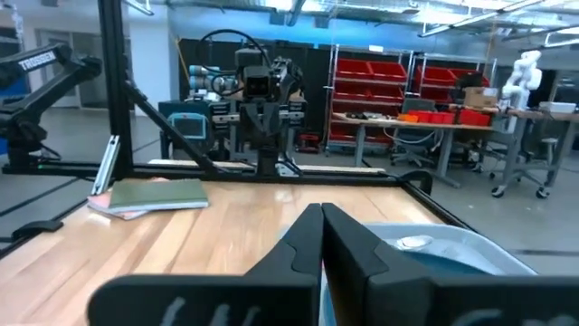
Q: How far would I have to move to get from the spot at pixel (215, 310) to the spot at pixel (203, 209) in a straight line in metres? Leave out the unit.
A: 0.55
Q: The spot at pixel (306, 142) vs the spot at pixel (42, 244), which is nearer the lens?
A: spot at pixel (42, 244)
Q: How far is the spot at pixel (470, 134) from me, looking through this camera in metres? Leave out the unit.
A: 3.46
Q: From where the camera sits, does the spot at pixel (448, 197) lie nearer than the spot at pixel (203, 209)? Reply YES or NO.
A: NO
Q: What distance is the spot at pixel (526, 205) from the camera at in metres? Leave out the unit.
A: 2.86
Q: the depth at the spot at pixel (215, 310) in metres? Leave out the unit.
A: 0.04
